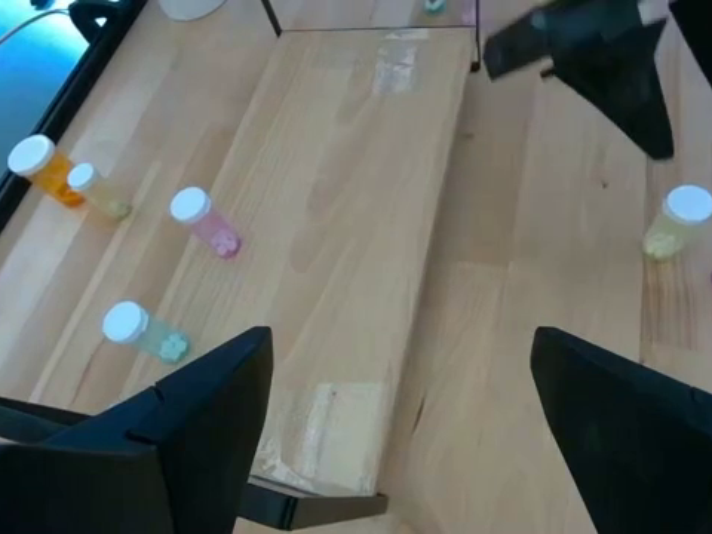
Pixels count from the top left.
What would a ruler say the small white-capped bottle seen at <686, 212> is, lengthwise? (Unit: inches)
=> About 2.4 inches.
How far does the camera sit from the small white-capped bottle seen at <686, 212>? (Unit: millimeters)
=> It's 297 millimeters away.
